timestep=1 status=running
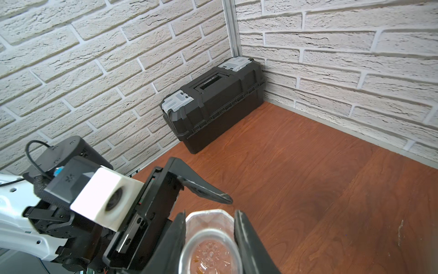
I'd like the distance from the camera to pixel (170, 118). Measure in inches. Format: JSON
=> {"result_in": 20.6}
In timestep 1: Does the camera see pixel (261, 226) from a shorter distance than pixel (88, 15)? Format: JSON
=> {"result": true}
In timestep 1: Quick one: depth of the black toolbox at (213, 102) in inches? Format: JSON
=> {"result_in": 21.3}
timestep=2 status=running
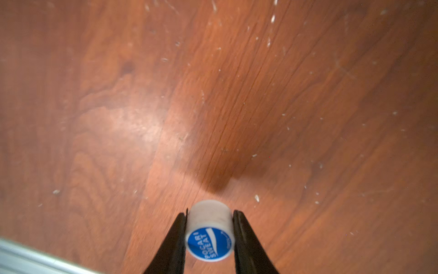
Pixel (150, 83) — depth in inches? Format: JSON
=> {"result_in": 3.8}
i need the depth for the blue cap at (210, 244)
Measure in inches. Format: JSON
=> {"result_in": 3.1}
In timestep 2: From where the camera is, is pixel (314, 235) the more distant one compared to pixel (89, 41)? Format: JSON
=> {"result": true}
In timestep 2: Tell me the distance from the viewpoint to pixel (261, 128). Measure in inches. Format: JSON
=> {"result_in": 4.1}
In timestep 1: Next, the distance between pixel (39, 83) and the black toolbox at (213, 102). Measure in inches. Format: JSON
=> {"result_in": 20.0}
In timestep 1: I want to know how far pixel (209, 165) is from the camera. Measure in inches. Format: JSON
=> {"result_in": 21.6}
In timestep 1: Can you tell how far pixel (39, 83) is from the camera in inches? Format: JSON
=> {"result_in": 17.2}
